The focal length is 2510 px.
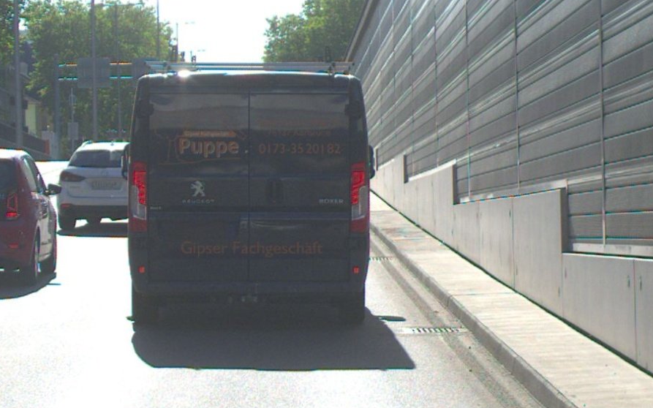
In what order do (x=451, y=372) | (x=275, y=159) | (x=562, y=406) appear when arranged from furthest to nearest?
(x=275, y=159)
(x=451, y=372)
(x=562, y=406)

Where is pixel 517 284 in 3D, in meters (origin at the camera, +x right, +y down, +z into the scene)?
(1.83, 0.77, 24.04)

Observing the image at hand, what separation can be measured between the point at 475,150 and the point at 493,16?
3.47 m

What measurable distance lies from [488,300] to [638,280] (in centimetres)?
575

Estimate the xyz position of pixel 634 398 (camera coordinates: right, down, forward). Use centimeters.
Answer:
(172, 108, 1404)

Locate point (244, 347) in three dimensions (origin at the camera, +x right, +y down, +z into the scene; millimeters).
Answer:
(-618, 1076, 18875)

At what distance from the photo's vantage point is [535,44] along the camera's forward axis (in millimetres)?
23795

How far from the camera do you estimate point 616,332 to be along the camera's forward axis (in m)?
18.0

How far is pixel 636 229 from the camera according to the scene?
660 inches

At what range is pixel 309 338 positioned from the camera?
2004 centimetres

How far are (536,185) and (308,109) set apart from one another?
4.21 metres

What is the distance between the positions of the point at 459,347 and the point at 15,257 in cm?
805

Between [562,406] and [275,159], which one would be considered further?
[275,159]

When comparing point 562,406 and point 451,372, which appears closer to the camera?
point 562,406

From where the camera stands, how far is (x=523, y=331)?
19.0 m

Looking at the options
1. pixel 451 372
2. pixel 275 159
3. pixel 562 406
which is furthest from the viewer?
pixel 275 159

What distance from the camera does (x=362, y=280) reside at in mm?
20448

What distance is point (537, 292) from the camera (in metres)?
22.9

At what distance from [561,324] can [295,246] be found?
7.72 feet

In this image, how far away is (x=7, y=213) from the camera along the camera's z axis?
26217 millimetres

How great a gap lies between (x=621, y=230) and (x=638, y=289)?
42.6 inches

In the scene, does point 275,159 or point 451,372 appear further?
point 275,159

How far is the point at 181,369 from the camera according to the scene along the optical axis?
1722 cm
